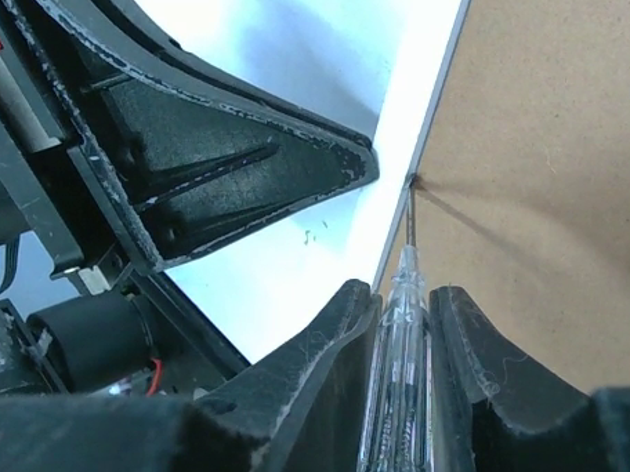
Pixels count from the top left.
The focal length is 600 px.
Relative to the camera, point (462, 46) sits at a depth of 7.1 inches.
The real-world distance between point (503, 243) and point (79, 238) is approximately 5.2 inches.
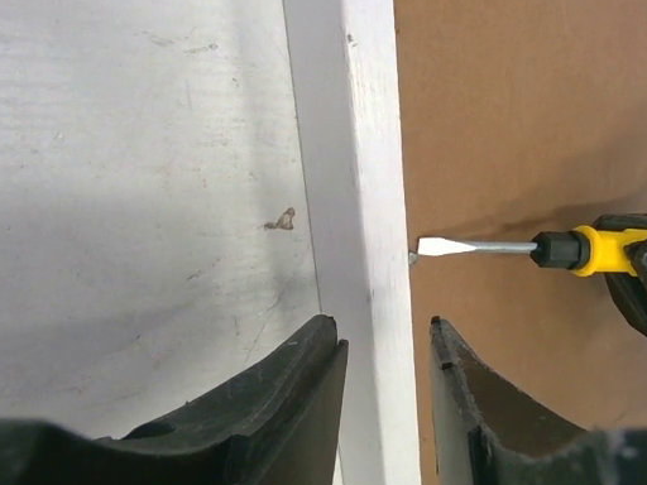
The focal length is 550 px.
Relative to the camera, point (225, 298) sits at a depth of 6.4 inches.
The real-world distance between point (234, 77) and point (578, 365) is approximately 9.6 inches.
